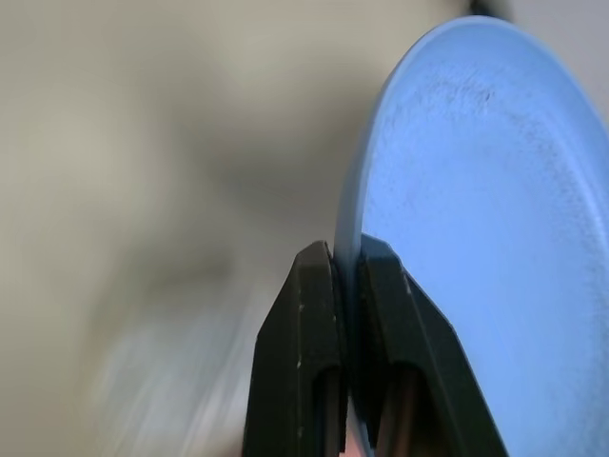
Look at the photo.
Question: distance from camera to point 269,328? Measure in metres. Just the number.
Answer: 0.065

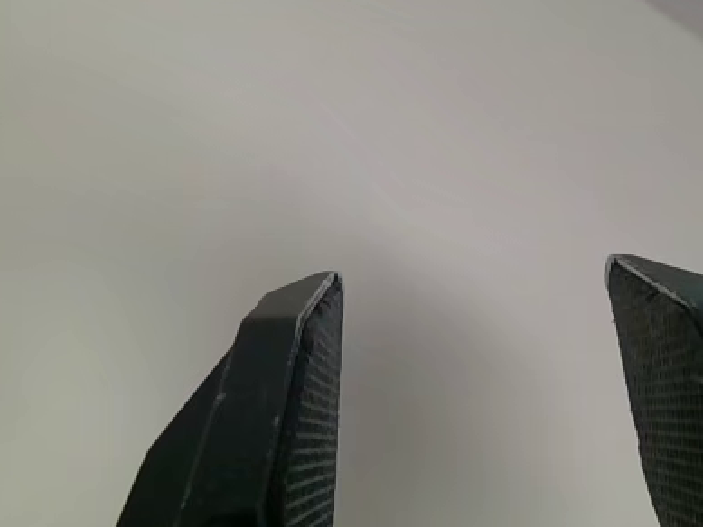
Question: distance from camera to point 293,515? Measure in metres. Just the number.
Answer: 0.066

